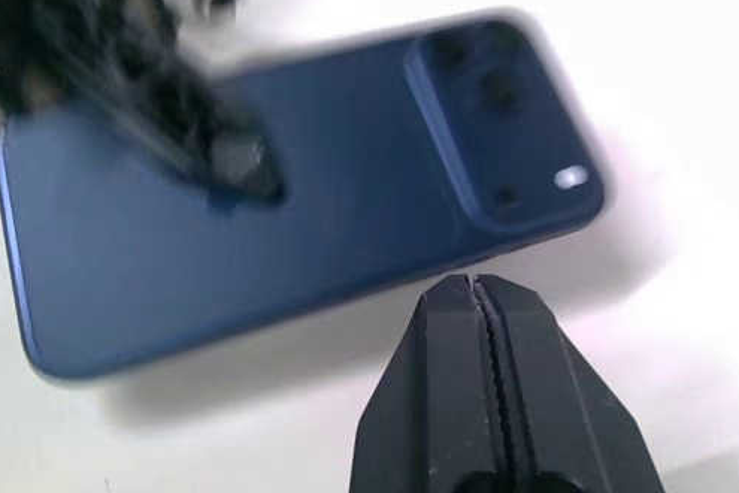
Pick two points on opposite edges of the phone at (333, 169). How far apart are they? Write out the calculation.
Actual size ~ 15.1 cm
Endpoints: (11, 259), (563, 105)
Size in pixels = sqrt((563 - 11)**2 + (259 - 105)**2) = 573 px
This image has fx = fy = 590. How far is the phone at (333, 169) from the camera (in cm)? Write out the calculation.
Depth = focal length * actual size / size in pixels = 590 * 15.1 / 573 = 15.5 cm
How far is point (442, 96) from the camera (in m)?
0.166
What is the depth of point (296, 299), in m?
0.143
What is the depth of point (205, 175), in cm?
14.7
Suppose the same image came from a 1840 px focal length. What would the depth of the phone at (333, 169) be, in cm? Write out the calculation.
Depth = focal length * actual size / size in pixels = 1840 * 15.1 / 573 = 48.5 cm
